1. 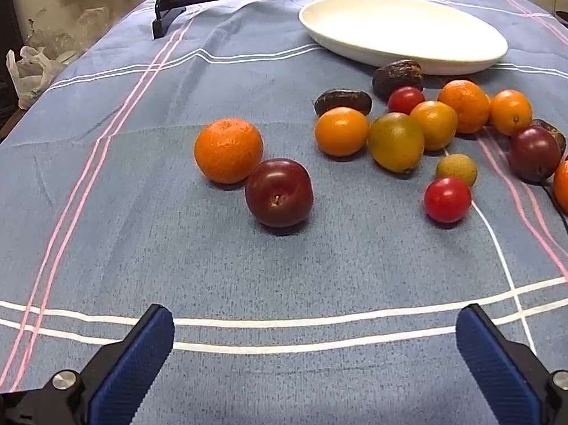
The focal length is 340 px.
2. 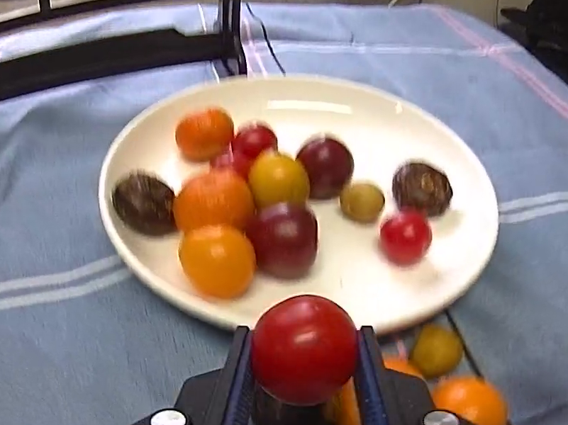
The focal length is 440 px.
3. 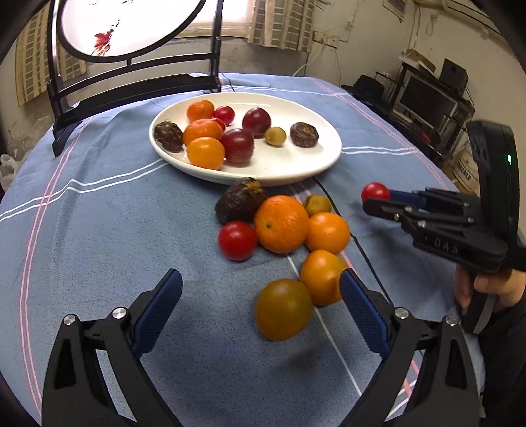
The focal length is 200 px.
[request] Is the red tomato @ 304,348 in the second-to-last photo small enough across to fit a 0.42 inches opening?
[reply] No
